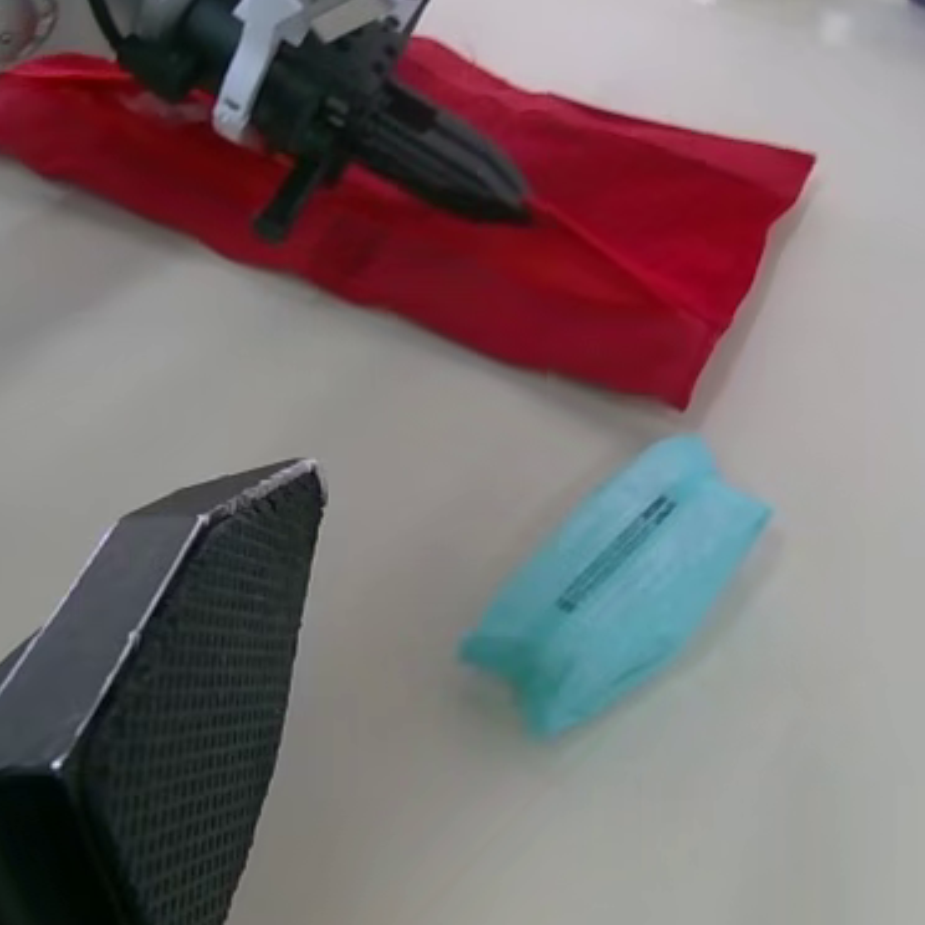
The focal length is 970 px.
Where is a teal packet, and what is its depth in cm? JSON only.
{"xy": [622, 575], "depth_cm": 28.0}
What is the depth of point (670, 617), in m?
0.280
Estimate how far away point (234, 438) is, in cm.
32.4
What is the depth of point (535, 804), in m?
0.247
